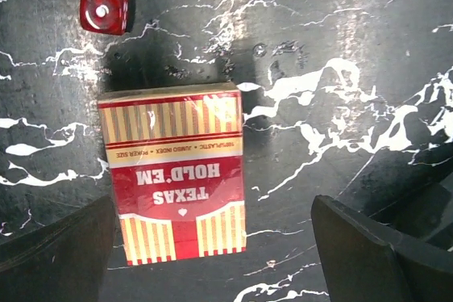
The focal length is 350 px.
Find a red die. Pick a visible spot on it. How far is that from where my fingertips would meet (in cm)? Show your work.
Where the fingertips would meet: at (214, 201), depth ≈ 14.9 cm
Red die: at (103, 2), depth ≈ 14.3 cm
Forward = object depth − fingertip depth = 14.3 − 14.9 = -0.6 cm
Right of the fingertips ≈ -4.6 cm
Down from the fingertips ≈ -8.2 cm
Total distance = √(forward² + right² + down²) = √((-0.6)² + (-4.6)² + (-8.2)²) = 9.4 cm
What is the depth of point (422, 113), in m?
0.201
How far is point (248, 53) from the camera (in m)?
0.175
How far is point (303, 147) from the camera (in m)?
0.198
